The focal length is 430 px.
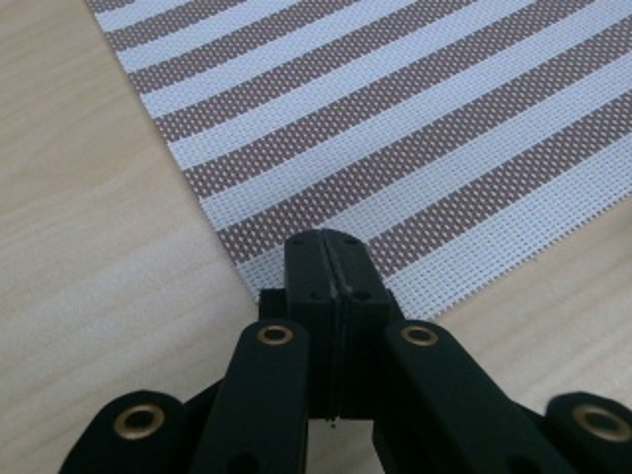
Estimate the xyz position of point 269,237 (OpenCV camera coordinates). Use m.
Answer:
(-0.013, 0.000, 0.120)

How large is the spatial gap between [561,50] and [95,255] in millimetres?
164

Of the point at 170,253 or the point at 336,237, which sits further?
the point at 170,253

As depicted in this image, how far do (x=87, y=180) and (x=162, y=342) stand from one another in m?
0.057

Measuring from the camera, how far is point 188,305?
0.368ft

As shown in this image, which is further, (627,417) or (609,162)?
(609,162)

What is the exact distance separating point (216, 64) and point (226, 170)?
44mm

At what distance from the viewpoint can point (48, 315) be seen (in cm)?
11.0

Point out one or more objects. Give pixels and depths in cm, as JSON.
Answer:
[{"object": "mat", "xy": [415, 149], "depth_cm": 13.3}]

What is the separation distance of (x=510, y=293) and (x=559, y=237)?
0.023m

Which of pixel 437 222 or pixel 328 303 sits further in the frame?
pixel 437 222

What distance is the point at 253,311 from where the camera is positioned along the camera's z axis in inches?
4.41

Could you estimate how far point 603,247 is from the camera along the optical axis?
0.400ft

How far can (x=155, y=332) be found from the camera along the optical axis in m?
0.109

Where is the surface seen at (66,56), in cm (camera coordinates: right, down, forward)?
(-9.0, -6.5, 14.6)

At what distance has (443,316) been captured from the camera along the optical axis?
0.113 metres

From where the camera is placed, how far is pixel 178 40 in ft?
0.489

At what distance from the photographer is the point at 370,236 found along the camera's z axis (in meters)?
0.121
